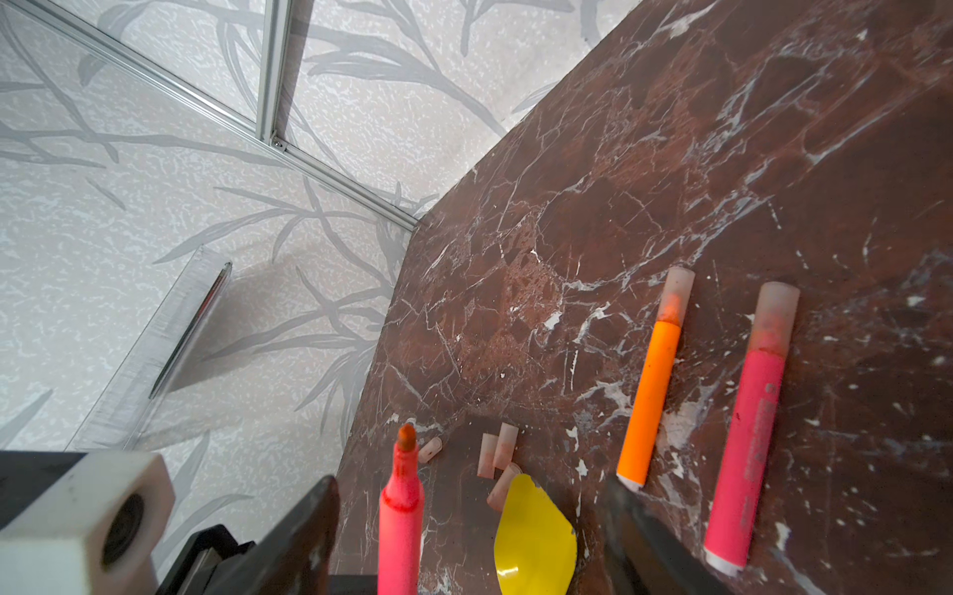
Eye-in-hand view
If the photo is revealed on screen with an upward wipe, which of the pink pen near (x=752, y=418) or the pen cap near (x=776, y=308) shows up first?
The pink pen.

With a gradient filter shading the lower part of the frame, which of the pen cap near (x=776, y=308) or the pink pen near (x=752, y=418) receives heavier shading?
The pink pen.

